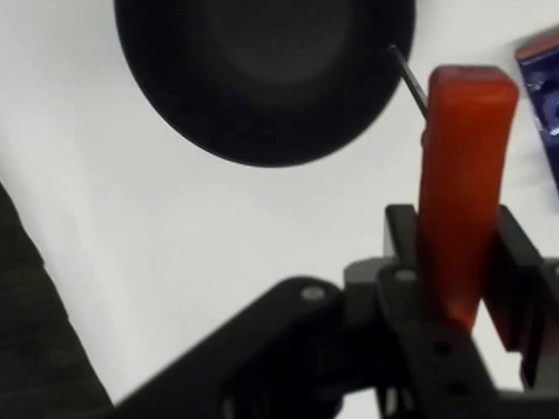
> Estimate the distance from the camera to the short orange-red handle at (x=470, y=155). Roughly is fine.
roughly 14cm
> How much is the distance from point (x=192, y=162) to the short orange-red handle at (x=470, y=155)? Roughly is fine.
roughly 37cm
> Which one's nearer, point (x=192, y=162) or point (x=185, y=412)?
point (x=185, y=412)
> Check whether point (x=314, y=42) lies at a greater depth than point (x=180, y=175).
no
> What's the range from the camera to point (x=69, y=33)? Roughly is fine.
roughly 48cm
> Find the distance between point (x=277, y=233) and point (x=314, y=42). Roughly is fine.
roughly 15cm
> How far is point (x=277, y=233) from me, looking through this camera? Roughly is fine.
roughly 49cm
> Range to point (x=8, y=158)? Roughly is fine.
roughly 53cm
